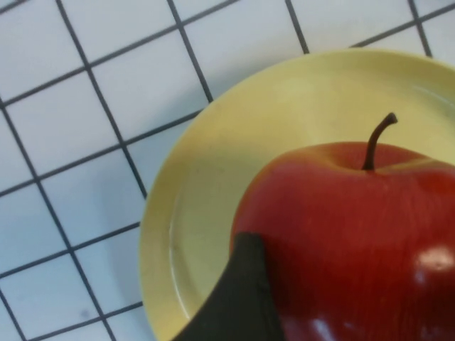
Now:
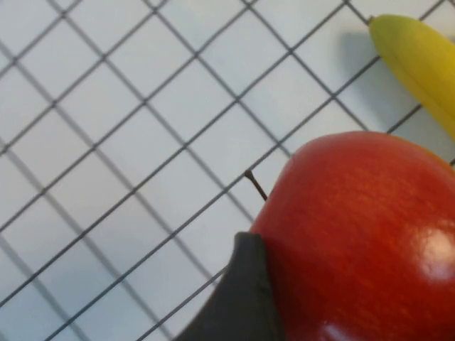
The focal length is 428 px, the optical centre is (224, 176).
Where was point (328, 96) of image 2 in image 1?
out of view
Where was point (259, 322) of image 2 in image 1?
on the gripper
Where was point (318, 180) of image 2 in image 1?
moved
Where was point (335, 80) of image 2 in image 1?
out of view
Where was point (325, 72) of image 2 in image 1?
out of view
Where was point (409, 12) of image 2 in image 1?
out of view
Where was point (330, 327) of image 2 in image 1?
moved
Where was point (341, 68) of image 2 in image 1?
out of view
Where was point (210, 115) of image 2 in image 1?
out of view
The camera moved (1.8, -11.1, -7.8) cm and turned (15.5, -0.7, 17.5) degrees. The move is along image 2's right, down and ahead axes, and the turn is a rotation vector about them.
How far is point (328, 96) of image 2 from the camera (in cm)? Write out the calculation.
Match in image 1: out of view, so can't triangulate
Depth by eye ~ 27.9 cm
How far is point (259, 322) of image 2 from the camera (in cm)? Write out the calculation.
Match in image 1: it moves with the camera, so can't triangulate
Depth by eye ~ 7.0 cm
